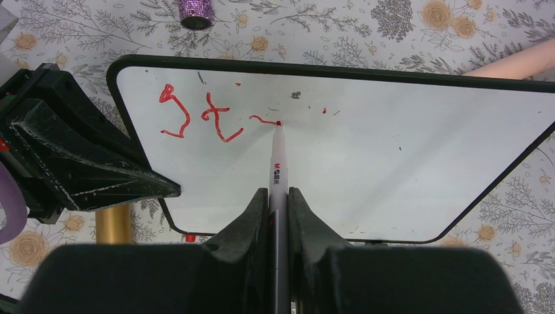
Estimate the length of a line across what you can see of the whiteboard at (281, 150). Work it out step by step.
Actual size ≈ 29.6 cm
Endpoints: (139, 143), (516, 164)
Apparent size = √((516 - 139)² + (164 - 143)²) = 378 px
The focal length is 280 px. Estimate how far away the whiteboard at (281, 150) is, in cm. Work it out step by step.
Depth = focal length · actual size / apparent size = 280 · 29.6 / 378 = 21.9 cm
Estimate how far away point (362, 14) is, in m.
0.363
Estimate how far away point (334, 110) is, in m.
0.191
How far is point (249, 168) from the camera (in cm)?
23.3
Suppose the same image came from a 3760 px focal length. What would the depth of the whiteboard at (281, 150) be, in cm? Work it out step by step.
Depth = focal length · actual size / apparent size = 3760 · 29.6 / 378 = 294.4 cm
